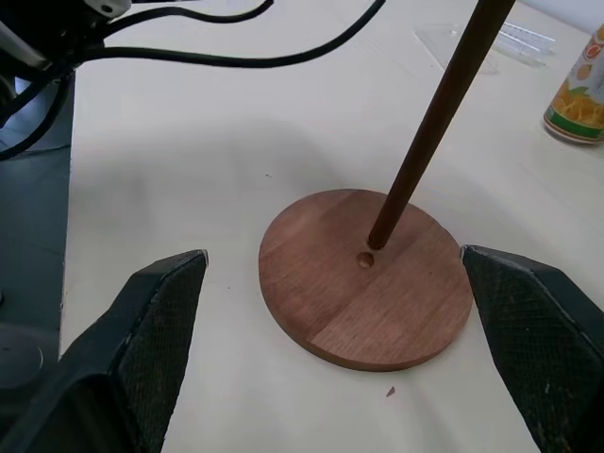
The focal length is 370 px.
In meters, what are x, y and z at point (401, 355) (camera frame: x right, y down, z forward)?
(0.057, 0.070, 0.201)

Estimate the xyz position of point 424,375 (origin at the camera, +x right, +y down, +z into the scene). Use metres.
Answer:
(0.070, 0.082, 0.203)

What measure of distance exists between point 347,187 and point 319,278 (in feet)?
0.334

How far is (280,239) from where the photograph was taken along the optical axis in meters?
0.250

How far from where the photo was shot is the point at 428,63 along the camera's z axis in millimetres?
490

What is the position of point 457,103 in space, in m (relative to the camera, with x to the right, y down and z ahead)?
(0.066, -0.051, 0.153)

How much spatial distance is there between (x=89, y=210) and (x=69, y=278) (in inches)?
2.32

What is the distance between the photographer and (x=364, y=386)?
0.646 ft

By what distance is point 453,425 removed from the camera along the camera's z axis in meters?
0.186

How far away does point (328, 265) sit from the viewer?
23.8 cm

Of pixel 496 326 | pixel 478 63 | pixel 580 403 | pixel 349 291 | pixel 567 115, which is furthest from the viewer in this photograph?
pixel 567 115

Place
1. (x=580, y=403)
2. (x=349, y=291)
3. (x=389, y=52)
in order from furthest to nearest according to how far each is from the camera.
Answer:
(x=389, y=52)
(x=349, y=291)
(x=580, y=403)

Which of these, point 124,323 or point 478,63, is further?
point 478,63

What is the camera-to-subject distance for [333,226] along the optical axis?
0.261 meters

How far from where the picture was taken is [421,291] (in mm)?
231

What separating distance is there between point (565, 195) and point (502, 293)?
0.314 m

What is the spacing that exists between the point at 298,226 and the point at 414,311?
0.306 ft

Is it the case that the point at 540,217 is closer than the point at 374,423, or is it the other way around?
the point at 374,423

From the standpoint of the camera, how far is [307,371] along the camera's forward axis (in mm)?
200

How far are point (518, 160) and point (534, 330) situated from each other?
34.7 cm

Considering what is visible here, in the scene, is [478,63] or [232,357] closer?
[478,63]

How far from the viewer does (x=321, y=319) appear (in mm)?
212

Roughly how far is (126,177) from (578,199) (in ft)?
1.260
